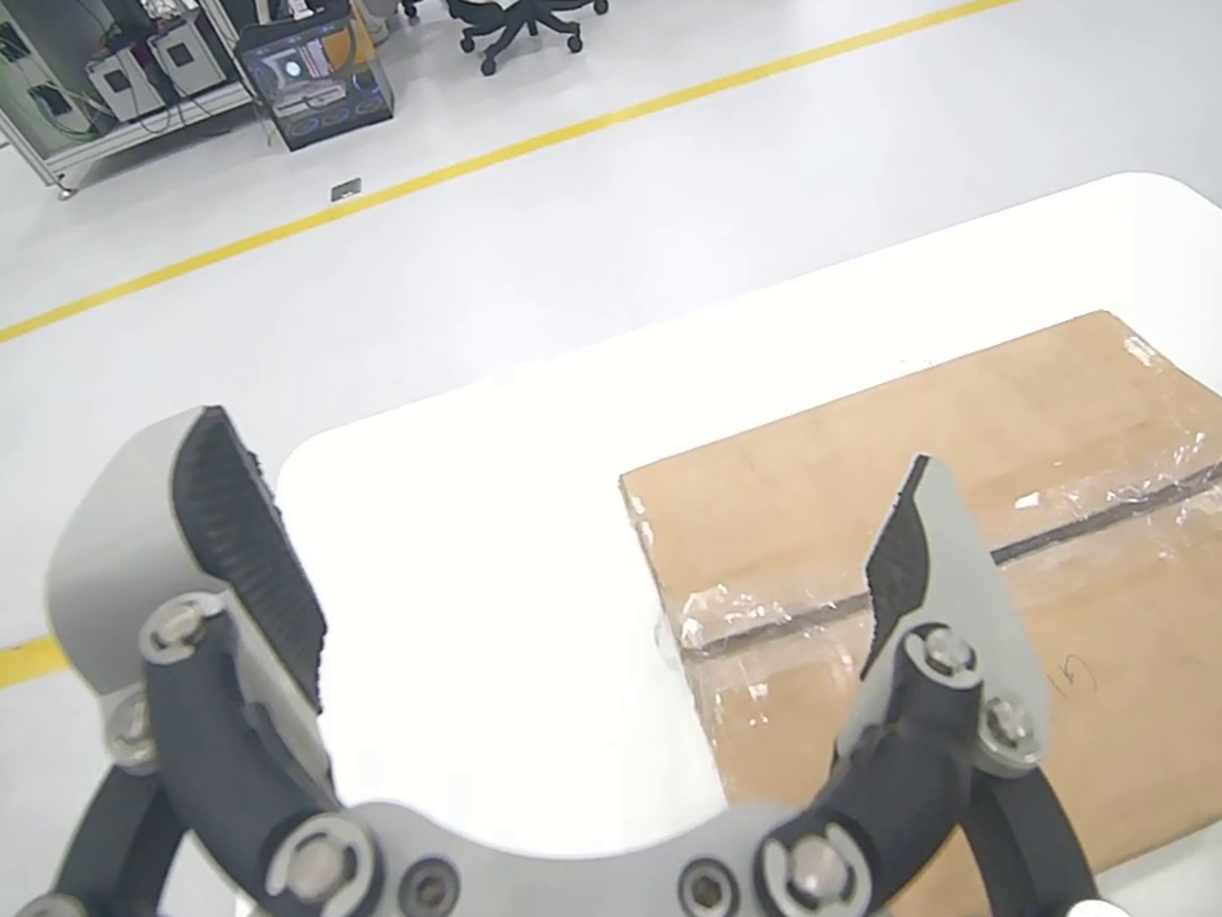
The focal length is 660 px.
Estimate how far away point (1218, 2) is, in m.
2.03
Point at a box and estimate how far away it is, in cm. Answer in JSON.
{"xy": [1200, 586], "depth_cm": 27.3}
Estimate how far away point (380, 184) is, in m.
2.37
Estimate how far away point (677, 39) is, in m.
2.61
